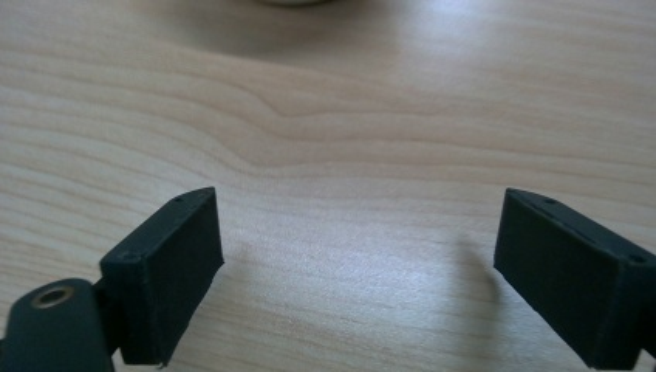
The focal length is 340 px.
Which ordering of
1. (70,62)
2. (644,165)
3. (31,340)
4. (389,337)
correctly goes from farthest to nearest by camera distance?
(70,62), (644,165), (389,337), (31,340)

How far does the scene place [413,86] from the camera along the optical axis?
0.470ft

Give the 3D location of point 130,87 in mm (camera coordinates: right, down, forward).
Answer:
(-86, -43, 146)

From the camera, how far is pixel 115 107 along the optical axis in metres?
0.141

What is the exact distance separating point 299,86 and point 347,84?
2.1 cm

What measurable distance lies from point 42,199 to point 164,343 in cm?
9.5

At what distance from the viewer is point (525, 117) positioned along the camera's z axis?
0.135 metres

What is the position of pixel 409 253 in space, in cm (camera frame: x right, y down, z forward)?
(2.6, 2.2, 10.9)

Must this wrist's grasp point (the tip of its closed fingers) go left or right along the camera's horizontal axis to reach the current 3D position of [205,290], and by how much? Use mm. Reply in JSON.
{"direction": "left", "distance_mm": 38}

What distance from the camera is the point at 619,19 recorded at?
16.1 centimetres

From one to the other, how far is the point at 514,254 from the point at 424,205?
0.124 feet

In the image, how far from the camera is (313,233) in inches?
4.43

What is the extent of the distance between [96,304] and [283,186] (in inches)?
2.82

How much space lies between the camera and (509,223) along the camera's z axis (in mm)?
84

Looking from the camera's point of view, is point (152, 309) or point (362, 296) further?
point (362, 296)

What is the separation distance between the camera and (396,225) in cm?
11.4

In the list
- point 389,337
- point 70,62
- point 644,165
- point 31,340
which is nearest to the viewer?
point 31,340

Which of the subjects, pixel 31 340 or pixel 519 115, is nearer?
pixel 31 340

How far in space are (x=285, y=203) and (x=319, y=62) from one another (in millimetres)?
71

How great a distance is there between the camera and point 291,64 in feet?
0.495

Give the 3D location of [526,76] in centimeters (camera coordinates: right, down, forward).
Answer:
(8.6, -4.7, 14.5)

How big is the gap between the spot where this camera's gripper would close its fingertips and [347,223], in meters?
0.007

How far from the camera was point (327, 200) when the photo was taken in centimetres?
11.8

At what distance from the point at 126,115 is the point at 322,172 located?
0.284 ft

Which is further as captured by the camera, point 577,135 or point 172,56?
point 172,56

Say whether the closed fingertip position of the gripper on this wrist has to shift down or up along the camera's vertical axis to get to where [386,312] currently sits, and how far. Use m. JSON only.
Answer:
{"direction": "down", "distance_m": 0.031}

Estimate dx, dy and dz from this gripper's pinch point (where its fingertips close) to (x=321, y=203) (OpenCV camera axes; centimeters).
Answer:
(-1.1, 0.0, 0.5)
